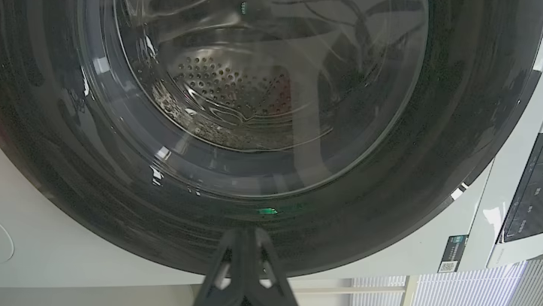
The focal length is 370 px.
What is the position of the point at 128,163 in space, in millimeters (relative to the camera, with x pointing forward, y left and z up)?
(390, 153, -12)

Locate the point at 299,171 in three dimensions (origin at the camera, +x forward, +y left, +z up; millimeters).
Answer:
(420, -34, -23)

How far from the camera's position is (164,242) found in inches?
16.17

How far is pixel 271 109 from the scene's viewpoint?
1.351 feet

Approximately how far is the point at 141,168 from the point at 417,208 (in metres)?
0.30

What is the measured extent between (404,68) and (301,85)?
102mm

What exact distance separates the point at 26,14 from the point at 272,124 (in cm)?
24.8

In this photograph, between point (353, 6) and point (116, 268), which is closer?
point (353, 6)

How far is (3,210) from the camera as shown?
43.6 cm

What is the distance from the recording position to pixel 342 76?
0.39 meters

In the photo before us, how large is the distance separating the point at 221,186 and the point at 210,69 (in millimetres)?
129

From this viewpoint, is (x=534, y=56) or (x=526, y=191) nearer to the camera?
(x=534, y=56)

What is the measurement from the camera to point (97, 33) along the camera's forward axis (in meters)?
0.37

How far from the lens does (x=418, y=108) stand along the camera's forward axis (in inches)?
14.09

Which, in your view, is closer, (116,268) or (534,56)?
(534,56)

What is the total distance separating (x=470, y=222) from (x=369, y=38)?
0.27m

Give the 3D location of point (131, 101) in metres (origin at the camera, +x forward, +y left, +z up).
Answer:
(0.402, 0.152, 0.055)

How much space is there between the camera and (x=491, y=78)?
1.074 feet

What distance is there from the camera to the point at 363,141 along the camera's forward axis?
39.3cm

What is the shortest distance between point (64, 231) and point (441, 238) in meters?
0.49

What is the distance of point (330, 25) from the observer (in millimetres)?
371
